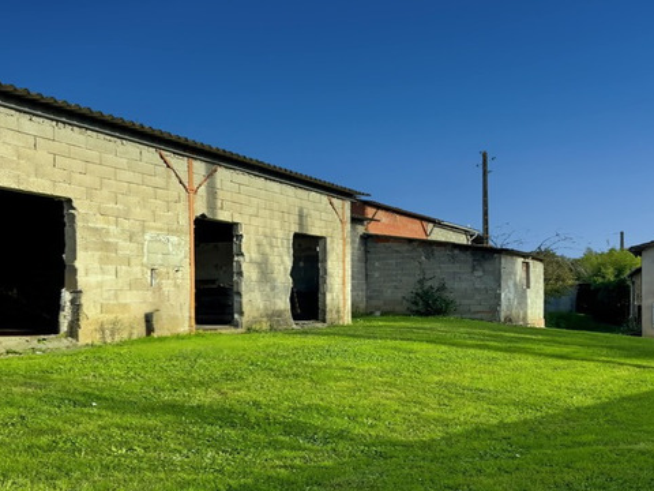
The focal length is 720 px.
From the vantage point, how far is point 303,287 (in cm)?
2497

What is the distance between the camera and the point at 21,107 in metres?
12.5

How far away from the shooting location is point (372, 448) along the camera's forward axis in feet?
21.5

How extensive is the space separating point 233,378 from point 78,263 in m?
4.89

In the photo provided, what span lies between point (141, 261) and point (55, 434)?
8582 millimetres

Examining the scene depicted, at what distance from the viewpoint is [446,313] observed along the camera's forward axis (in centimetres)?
2726

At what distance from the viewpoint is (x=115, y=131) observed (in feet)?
47.5

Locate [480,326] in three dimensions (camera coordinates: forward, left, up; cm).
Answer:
(2311, -497, -263)

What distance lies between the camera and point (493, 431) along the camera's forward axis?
24.5 ft

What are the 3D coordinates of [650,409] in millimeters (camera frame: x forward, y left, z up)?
(9039, -4108, -2084)

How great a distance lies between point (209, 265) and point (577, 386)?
45.1 ft

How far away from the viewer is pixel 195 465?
18.6ft

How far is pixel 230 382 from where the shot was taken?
31.7ft

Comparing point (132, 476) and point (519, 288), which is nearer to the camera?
point (132, 476)

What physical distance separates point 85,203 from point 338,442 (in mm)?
8783

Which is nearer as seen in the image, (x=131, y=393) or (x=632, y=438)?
(x=632, y=438)

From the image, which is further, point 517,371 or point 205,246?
point 205,246

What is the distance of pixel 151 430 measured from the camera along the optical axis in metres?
6.84

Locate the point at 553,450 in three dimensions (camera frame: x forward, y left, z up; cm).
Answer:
(653, -208, -188)

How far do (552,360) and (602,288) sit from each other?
103 feet

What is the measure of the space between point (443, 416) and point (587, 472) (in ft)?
8.61

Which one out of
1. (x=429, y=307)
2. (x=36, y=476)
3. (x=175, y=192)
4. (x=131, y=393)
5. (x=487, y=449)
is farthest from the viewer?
(x=429, y=307)

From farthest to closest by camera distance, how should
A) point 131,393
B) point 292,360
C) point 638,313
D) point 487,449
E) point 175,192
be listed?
point 638,313 > point 175,192 > point 292,360 > point 131,393 > point 487,449
